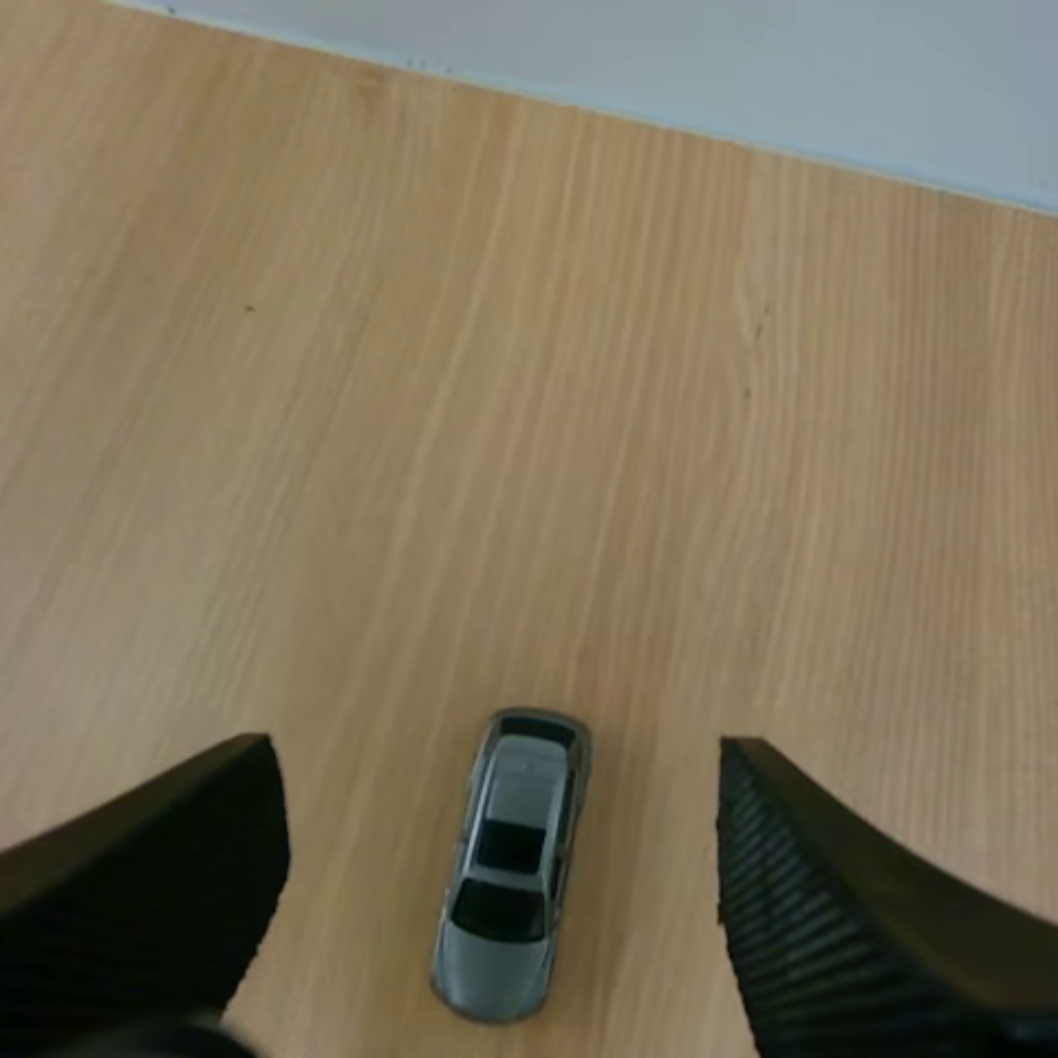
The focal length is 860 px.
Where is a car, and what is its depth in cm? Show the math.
Location: (501, 909)
Edges: (455, 854), (567, 876)
Size in the image = sqrt((567 - 455)^2 + (876 - 854)^2) = 114 px
True size ≈ 2.5 cm
Distance = focal length * true size / size in the image = 860 * 2.5 / 114 = 18.9 cm
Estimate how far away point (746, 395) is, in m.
0.25
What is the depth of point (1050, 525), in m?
0.25
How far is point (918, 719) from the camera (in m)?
0.23
